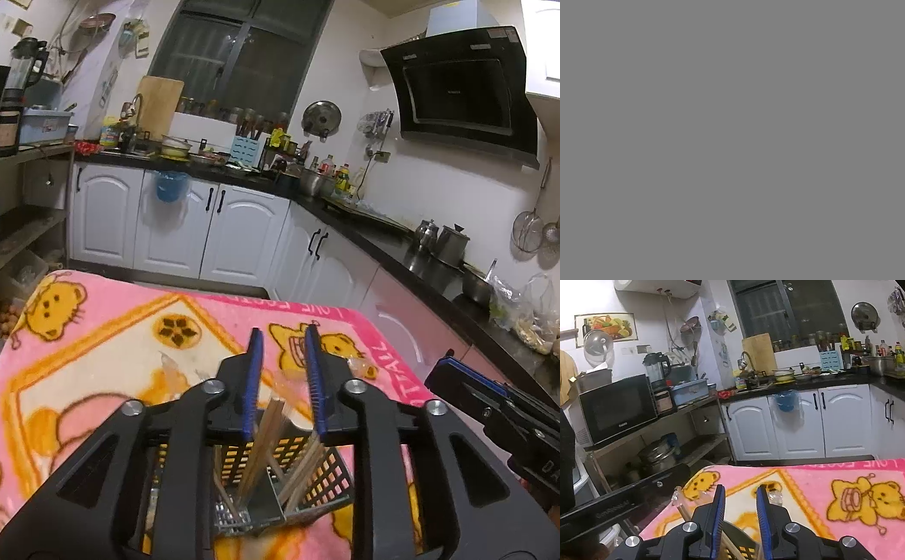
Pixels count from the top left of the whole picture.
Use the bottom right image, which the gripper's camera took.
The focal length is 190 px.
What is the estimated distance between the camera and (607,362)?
1108 mm

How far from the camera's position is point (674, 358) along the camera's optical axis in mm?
1749

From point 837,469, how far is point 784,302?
1.967 m

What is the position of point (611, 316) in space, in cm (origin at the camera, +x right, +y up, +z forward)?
(-99.0, 89.2, 114.4)

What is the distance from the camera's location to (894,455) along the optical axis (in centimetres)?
69.1

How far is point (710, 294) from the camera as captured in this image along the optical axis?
1891 mm

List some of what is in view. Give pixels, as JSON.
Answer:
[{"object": "pink blanket", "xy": [895, 519]}]

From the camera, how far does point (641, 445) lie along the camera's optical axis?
1.332 meters

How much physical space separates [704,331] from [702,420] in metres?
0.939

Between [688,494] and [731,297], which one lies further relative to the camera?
[731,297]

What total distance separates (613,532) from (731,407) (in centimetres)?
132.8

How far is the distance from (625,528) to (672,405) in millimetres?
827

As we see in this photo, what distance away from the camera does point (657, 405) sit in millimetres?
1140

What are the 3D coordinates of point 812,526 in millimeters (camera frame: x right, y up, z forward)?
(168, -220, 322)

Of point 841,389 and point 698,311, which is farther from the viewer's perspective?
point 698,311

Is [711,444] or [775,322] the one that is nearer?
[711,444]

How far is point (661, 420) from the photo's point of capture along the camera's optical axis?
110.2 centimetres

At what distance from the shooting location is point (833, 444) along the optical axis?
135.0 cm
